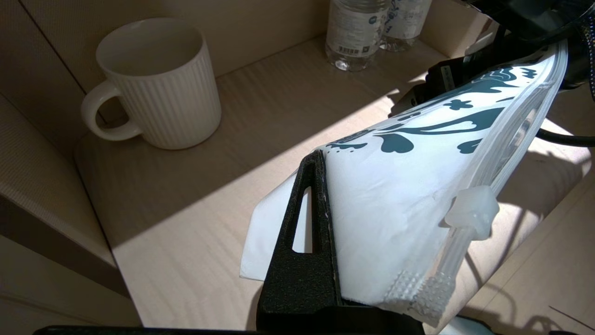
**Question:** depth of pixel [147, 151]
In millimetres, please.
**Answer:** About 314 millimetres

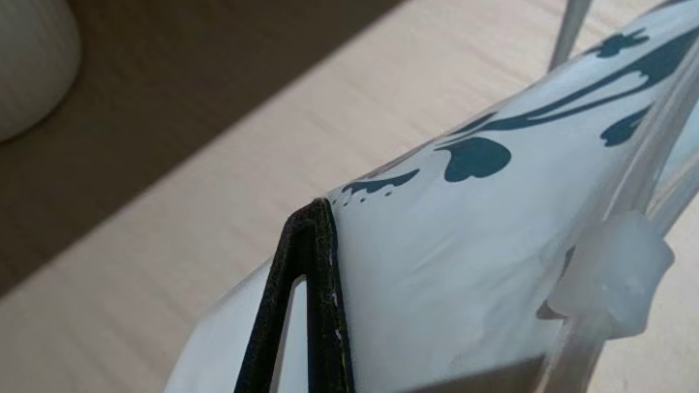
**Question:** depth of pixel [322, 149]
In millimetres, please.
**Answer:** About 258 millimetres

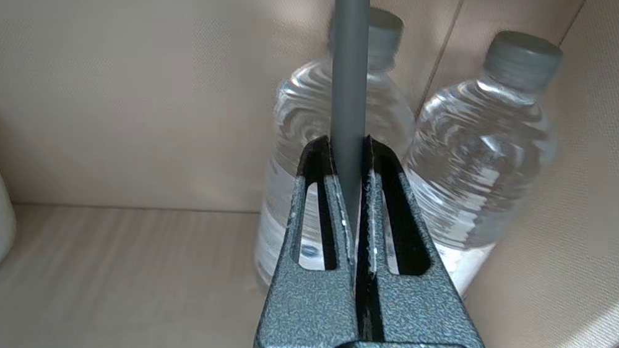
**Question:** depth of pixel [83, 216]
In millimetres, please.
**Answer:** About 318 millimetres

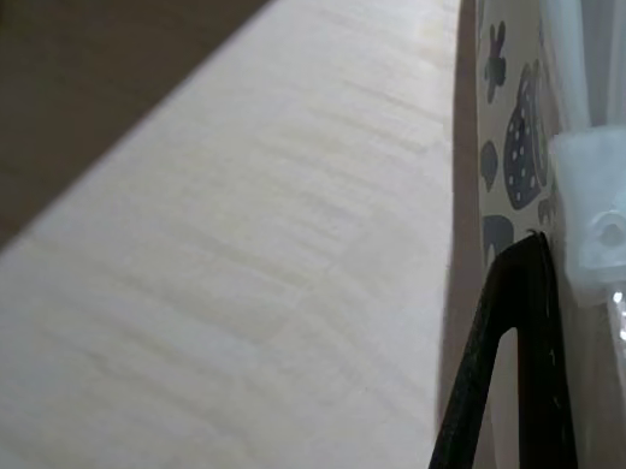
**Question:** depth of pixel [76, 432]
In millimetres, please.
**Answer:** About 217 millimetres

